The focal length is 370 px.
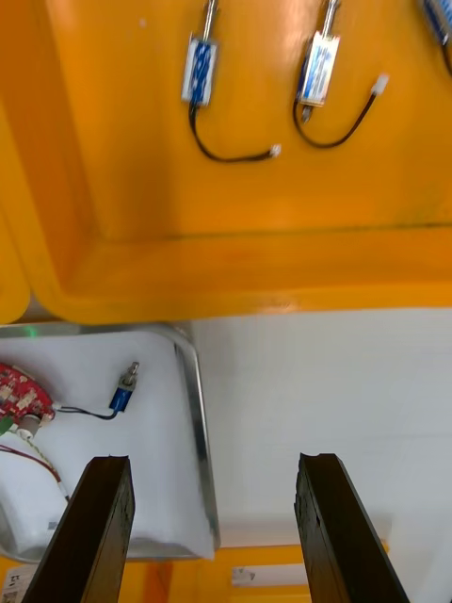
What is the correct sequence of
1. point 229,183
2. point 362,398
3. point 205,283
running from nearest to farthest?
point 205,283
point 229,183
point 362,398

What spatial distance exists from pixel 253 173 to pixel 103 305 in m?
0.119

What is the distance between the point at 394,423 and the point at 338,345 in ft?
0.403

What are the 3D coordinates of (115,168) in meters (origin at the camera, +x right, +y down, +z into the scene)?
(-0.062, -0.075, 0.224)

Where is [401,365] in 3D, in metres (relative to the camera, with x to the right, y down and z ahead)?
(0.158, 0.062, 0.316)

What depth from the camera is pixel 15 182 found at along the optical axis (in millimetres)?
163

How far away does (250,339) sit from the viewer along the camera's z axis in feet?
0.979

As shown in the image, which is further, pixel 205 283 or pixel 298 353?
pixel 298 353

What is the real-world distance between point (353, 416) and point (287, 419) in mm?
63

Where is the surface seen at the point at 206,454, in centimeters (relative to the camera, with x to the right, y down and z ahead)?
(-0.9, 14.6, 33.3)

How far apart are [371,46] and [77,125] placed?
0.166 metres

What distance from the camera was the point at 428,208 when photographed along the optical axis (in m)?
0.240

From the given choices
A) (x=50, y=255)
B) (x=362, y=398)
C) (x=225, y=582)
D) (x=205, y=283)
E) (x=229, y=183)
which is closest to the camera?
(x=50, y=255)

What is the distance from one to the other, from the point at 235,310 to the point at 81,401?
0.202 m

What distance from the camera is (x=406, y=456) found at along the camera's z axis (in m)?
0.385

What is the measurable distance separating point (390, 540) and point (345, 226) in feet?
1.525

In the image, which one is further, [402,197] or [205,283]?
[402,197]

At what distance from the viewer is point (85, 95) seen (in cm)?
20.3

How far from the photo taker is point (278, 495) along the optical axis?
42.3cm

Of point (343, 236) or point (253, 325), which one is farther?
point (253, 325)

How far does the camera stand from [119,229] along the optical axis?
244mm

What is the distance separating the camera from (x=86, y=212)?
227mm

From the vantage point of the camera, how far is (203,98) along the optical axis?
195 mm
